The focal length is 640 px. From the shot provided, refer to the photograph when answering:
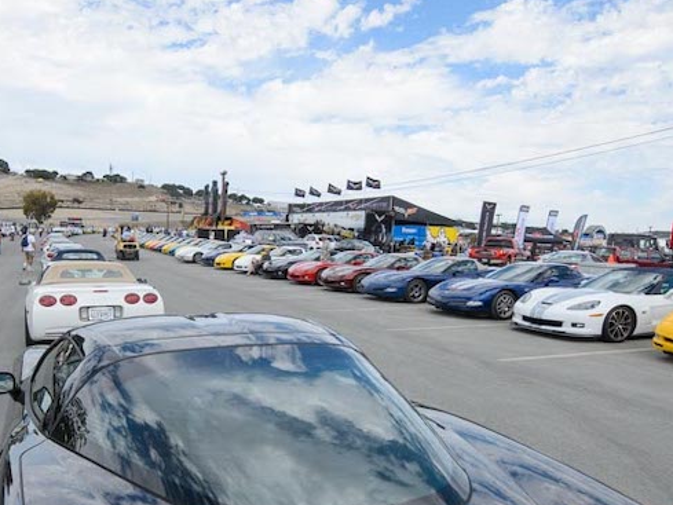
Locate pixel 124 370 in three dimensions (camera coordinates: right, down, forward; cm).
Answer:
(-77, 43, 222)

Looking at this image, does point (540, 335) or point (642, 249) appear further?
point (642, 249)

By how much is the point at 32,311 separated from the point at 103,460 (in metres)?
6.84

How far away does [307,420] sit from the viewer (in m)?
2.12

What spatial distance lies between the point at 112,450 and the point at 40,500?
0.89 feet

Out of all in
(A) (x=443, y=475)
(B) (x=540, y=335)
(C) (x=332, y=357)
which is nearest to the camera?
(A) (x=443, y=475)

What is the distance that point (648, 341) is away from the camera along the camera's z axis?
11.6 m

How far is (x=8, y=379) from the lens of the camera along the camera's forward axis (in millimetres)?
3190

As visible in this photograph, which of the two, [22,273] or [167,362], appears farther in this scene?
[22,273]

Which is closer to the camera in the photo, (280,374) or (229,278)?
(280,374)

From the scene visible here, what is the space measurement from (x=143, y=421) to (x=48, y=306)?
667 centimetres

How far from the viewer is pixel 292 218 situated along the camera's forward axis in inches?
2755

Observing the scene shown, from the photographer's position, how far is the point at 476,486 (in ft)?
6.64

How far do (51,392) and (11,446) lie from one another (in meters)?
0.32

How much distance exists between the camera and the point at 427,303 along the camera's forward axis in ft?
55.9

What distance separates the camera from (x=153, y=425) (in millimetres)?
1966

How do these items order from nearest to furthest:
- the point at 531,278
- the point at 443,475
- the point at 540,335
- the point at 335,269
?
1. the point at 443,475
2. the point at 540,335
3. the point at 531,278
4. the point at 335,269

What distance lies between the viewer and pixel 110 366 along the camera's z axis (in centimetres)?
227

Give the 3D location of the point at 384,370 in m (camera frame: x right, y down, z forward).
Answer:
(0.57, 1.47, 7.83)

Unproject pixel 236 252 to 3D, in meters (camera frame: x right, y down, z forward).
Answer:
(-5.06, 0.08, 31.39)

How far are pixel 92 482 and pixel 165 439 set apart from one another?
0.25m

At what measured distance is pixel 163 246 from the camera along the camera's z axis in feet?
165

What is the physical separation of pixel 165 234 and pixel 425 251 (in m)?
30.3
